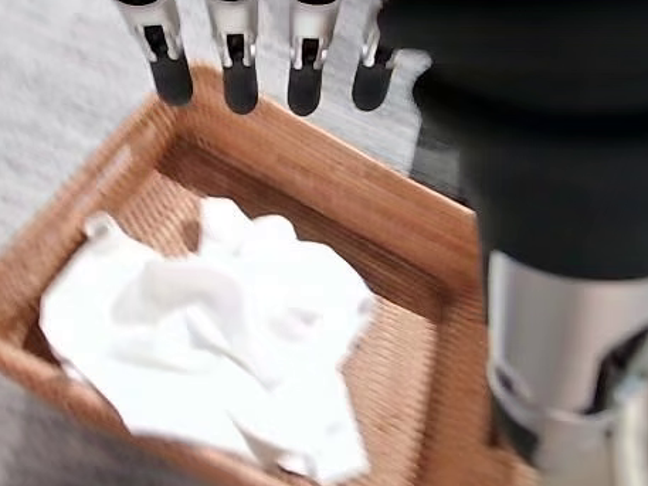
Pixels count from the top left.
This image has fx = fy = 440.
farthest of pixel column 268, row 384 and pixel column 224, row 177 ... Pixel column 224, row 177
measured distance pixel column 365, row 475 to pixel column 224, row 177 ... 32 centimeters
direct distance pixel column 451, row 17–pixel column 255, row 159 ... 41 centimeters
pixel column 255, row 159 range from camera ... 46 centimeters
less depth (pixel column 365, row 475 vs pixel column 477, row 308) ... Pixel column 365, row 475
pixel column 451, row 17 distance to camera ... 6 centimeters
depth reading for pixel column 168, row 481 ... 45 centimeters
